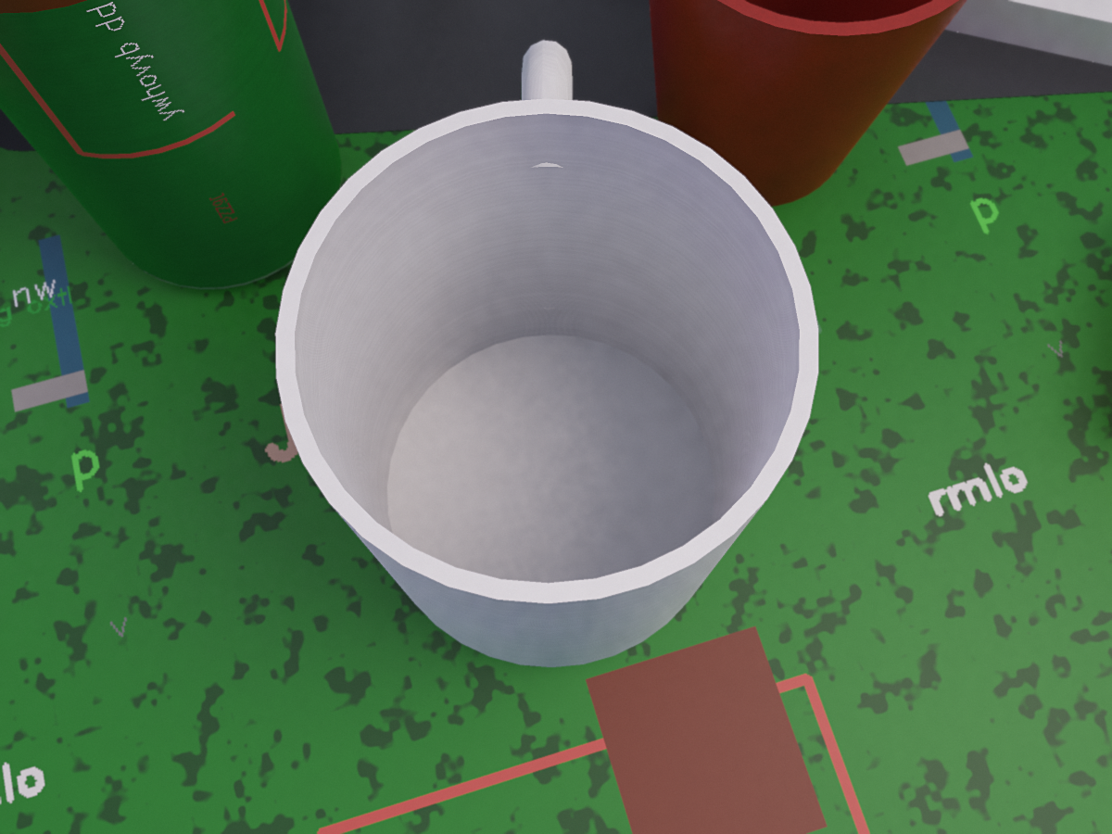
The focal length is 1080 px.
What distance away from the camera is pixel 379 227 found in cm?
19.5

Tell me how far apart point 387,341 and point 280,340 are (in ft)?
0.20

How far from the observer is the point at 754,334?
0.667 feet

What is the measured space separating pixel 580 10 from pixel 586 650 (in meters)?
0.19

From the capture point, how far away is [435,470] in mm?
269

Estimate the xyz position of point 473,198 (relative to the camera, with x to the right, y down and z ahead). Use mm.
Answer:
(-16, -42, 208)

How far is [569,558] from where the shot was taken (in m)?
0.26

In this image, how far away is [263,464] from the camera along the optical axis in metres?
0.27

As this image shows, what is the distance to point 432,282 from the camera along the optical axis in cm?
23.0

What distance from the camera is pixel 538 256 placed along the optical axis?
0.24 m

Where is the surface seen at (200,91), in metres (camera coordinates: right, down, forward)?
(-0.070, -0.065, 0.214)

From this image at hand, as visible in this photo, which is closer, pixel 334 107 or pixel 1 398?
pixel 1 398

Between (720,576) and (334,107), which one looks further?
(334,107)

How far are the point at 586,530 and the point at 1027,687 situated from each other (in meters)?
0.11

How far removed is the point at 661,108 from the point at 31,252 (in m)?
0.17

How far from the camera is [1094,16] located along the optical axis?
11.64 inches

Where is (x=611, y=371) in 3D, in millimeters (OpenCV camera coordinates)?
(14, -12, 277)

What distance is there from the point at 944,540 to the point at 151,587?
0.642 feet

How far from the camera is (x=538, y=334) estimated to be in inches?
10.98

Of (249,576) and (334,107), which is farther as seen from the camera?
(334,107)

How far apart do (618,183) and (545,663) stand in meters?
0.11
